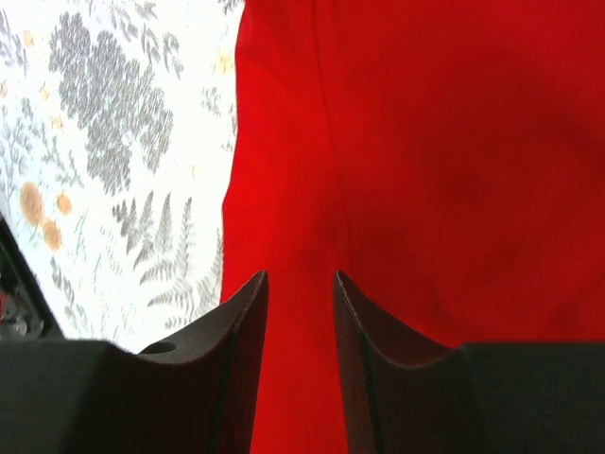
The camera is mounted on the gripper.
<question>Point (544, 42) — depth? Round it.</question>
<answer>~13 centimeters.</answer>
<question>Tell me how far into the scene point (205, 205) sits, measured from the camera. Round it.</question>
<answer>~24 centimeters.</answer>
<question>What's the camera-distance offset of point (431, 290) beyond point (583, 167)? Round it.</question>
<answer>~3 centimeters.</answer>
